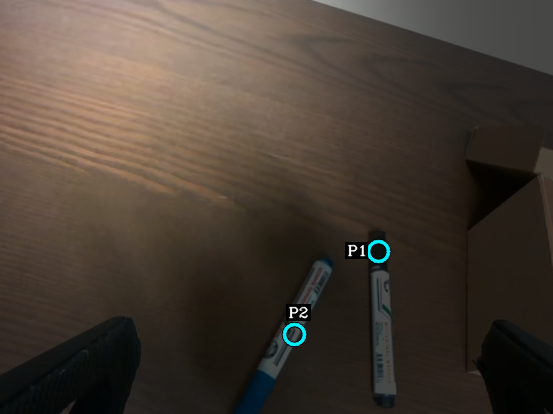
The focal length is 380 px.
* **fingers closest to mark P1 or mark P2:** mark P2
